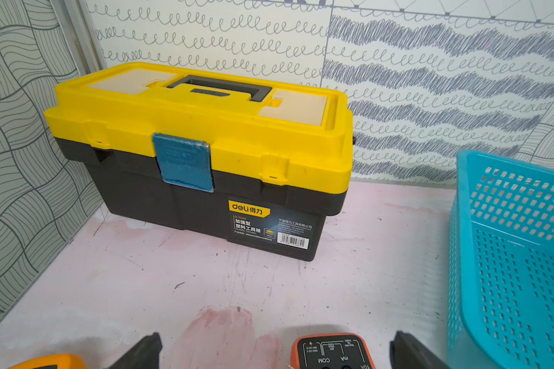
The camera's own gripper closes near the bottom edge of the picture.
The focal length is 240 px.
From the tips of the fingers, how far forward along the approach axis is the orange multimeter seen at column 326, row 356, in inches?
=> 3.3 inches more.
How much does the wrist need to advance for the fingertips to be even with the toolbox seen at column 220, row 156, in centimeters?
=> 18.6 centimeters in the pointing direction.
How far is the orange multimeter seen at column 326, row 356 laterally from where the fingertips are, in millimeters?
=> That's 46 millimeters right.
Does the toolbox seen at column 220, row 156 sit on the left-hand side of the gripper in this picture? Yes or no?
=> Yes
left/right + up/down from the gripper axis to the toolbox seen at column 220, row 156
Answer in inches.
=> Shift 2.3 inches left and 0.9 inches up.
